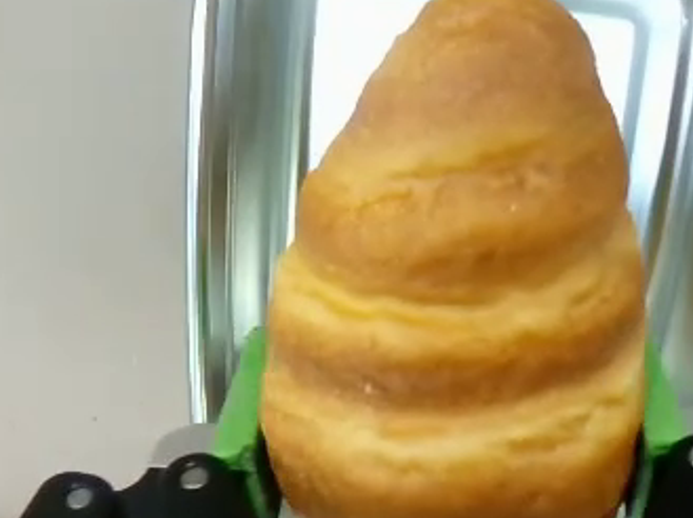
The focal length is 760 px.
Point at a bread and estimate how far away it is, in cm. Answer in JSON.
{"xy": [453, 377], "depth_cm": 9.2}
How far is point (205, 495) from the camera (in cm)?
9.2
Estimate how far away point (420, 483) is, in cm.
9.1
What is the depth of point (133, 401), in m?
0.227
